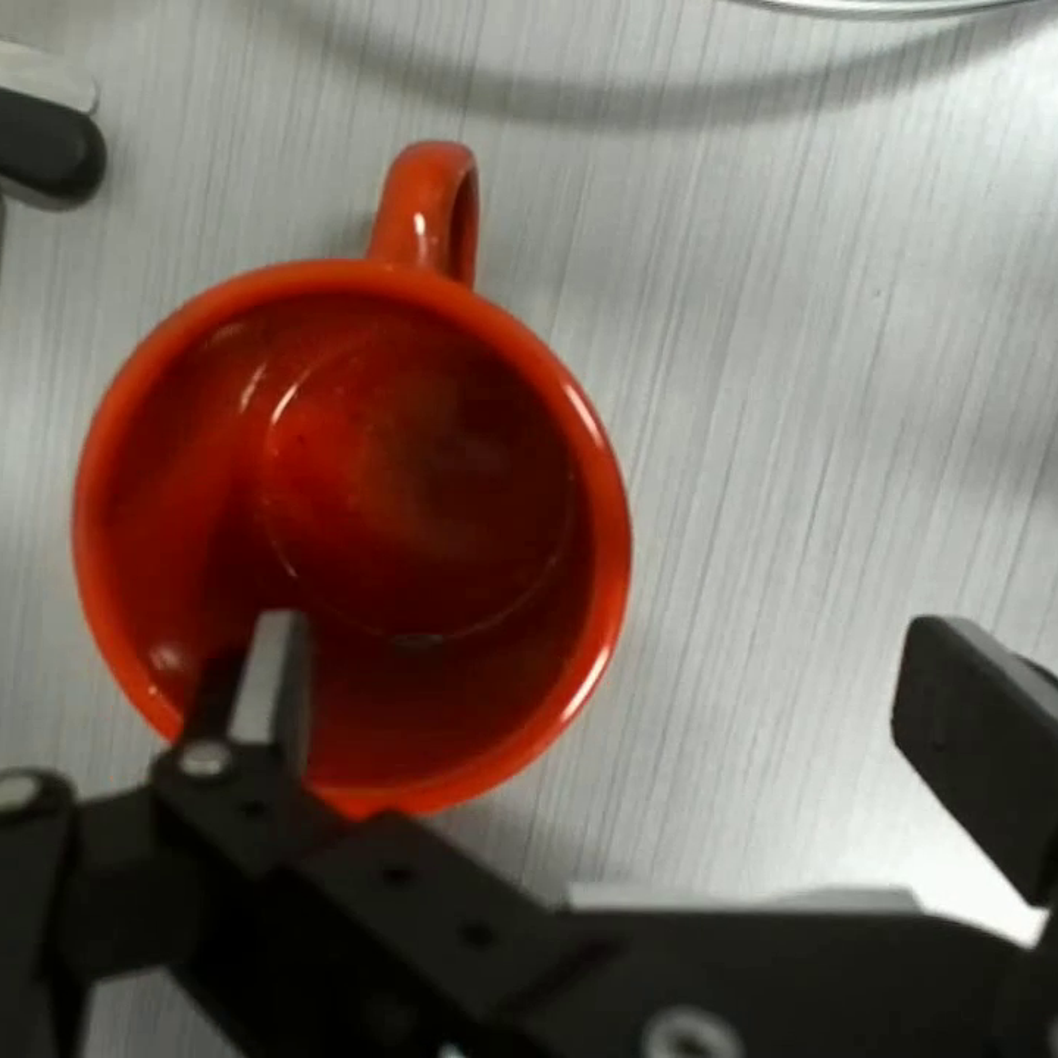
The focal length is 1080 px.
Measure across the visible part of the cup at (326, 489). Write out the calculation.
Actual size ≈ 8.9 cm
Opposite edges: (226, 282), (476, 796)
Size in pixels = sqrt((476 - 226)^2 + (796 - 282)^2) = 572 px
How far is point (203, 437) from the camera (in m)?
0.207
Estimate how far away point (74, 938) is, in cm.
10.2
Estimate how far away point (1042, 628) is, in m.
0.225
